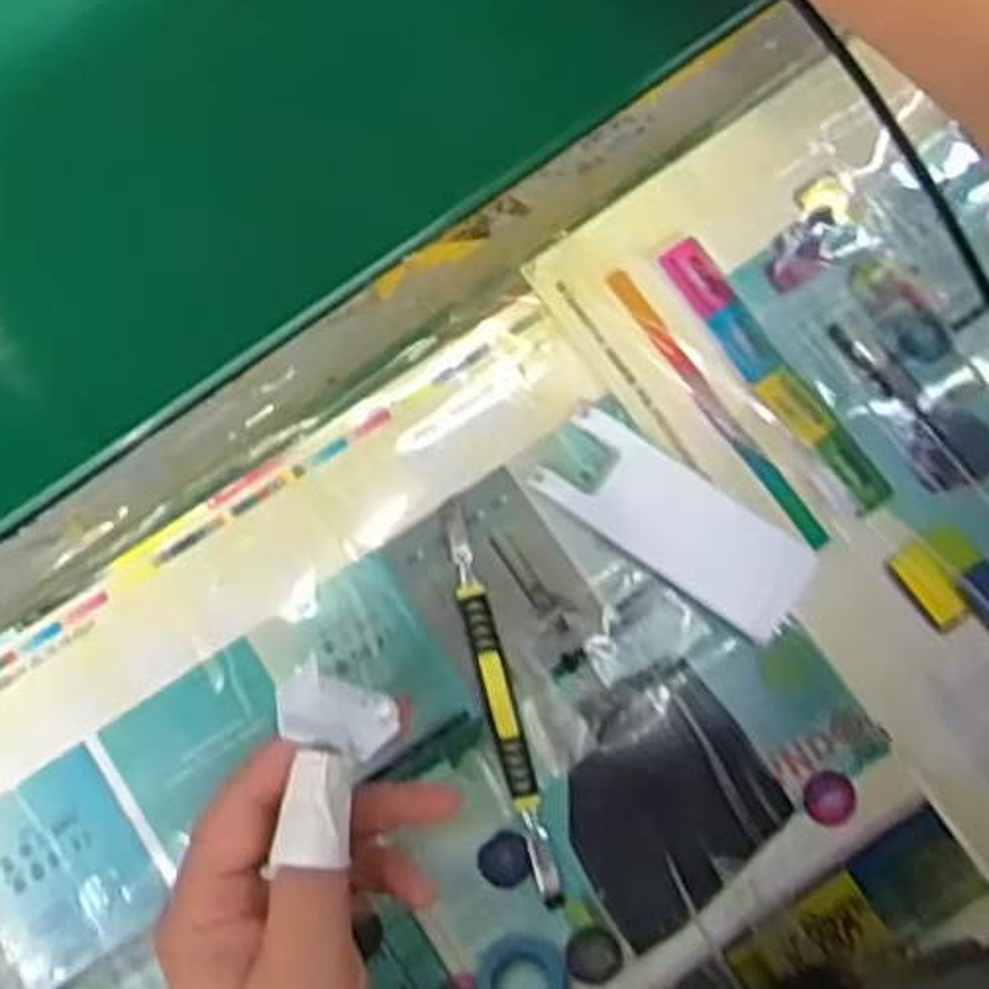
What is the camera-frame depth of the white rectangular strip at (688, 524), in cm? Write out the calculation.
Edge pixels: (551, 440), (799, 605)
Physical size across the view: about 11.0 cm
Size in pixels = sqrt((799 - 551)^2 + (605 - 440)^2) = 298 px
Focal length: about 1130 px
Depth = focal length * physical size / size in pixels = 1130 * 11.0 / 298 = 41.7 cm
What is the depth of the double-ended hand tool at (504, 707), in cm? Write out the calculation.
Edge pixels: (450, 507), (555, 909)
Physical size across the view: about 15.0 cm
Size in pixels = sqrt((555 - 450)^2 + (909 - 507)^2) = 415 px
Depth = focal length * physical size / size in pixels = 1130 * 15.0 / 415 = 40.8 cm
